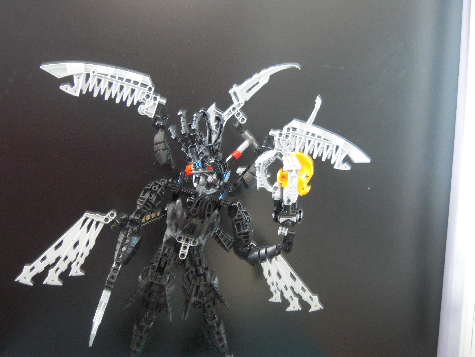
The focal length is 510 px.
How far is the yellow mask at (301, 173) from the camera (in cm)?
57.8
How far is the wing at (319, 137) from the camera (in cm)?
59.1
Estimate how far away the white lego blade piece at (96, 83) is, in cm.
53.2
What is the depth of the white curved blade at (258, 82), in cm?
56.5
